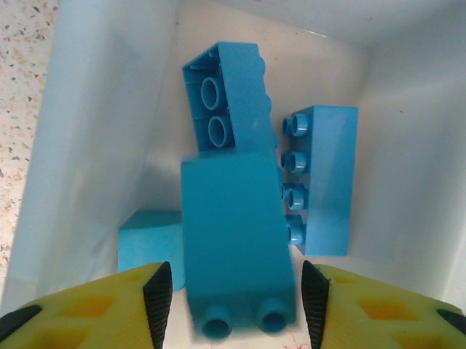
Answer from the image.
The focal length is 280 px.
left/right shift for the white bin at 95,145: left: 0.038m
shift to point the jaws at the blue brick at 233,233: left: 0.001m / up: 0.020m
the white bin at 95,145 camera range: 0.075m
wrist frame vert delta from the gripper's centerline to the white bin at 95,145: up: 0.045m
